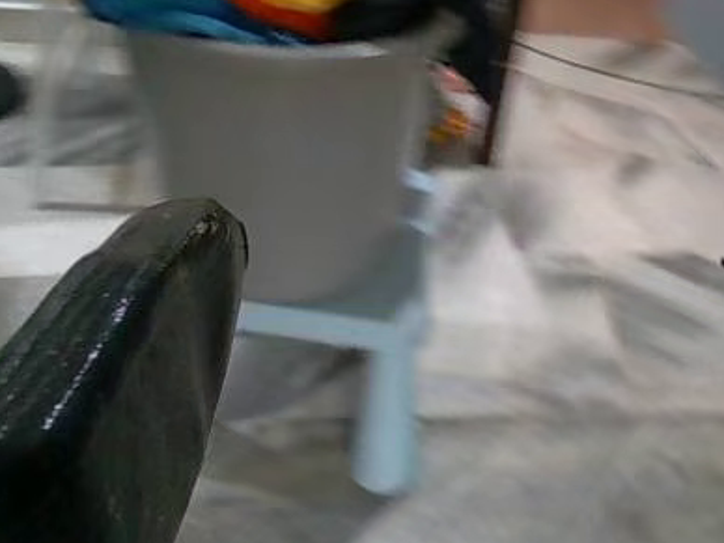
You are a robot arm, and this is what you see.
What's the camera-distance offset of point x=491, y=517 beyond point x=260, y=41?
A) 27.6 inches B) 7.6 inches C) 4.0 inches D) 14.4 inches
D) 14.4 inches
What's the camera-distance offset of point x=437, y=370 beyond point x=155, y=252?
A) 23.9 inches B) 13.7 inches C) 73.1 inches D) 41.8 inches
D) 41.8 inches
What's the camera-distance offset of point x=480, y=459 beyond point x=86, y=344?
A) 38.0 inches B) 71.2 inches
A) 38.0 inches
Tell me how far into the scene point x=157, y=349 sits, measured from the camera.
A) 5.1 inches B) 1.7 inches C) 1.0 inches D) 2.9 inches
D) 2.9 inches
